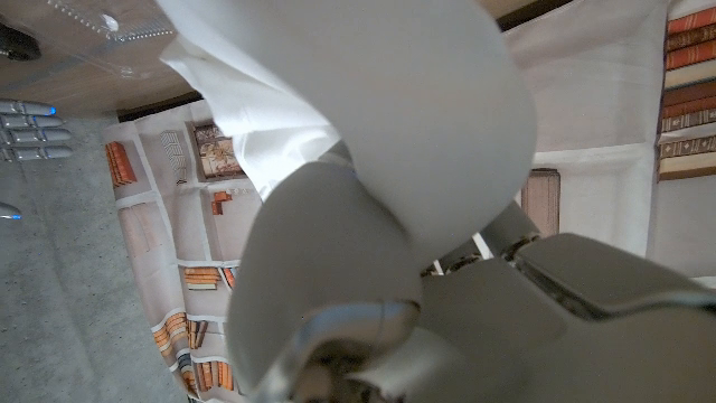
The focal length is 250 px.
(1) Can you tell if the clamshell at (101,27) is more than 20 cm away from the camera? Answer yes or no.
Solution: yes
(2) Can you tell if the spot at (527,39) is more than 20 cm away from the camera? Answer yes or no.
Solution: yes
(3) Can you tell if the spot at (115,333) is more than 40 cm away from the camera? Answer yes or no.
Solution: yes
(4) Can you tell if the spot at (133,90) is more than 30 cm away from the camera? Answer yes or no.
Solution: yes
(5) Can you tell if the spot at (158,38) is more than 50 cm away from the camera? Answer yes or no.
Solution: no
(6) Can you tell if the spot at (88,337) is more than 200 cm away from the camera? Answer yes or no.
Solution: no
